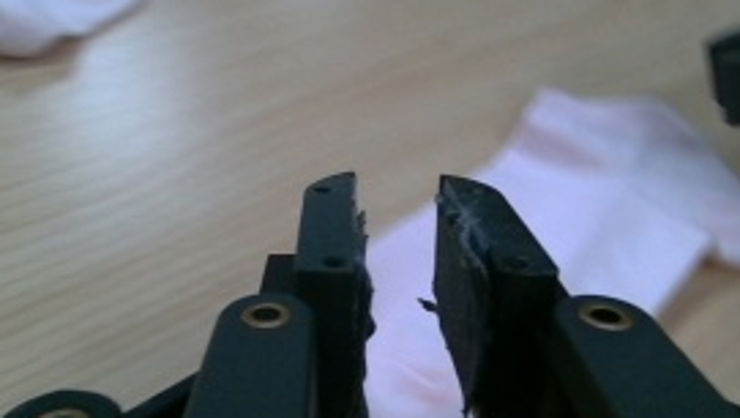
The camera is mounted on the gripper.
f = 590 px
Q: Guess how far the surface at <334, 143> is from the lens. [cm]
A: 22.1cm.
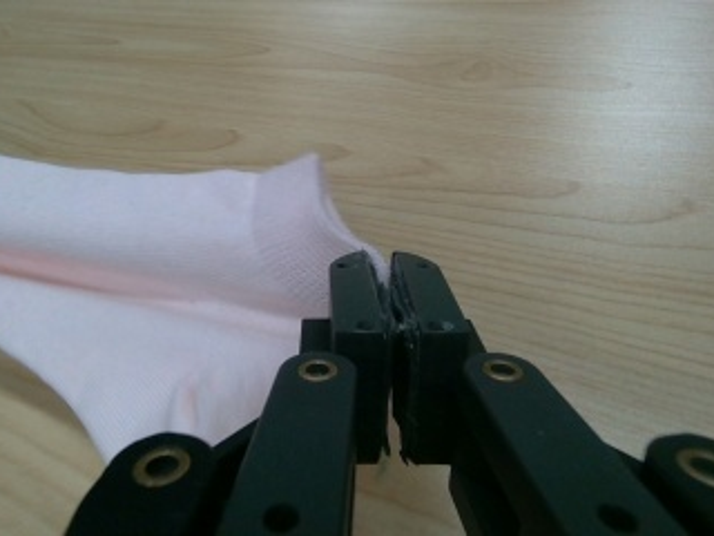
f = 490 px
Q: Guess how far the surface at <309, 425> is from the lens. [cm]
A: 6.0cm.
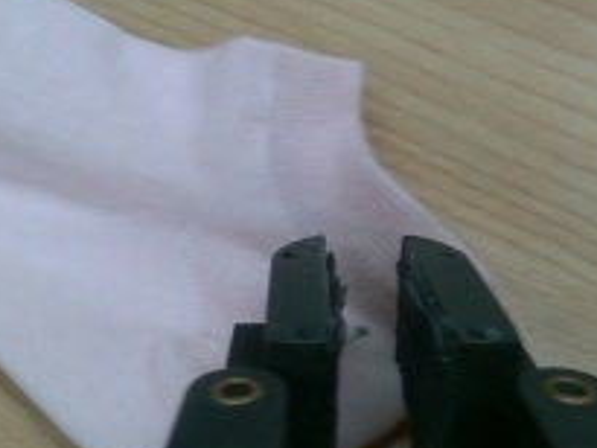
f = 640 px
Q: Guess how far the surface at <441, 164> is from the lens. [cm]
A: 13.2cm.
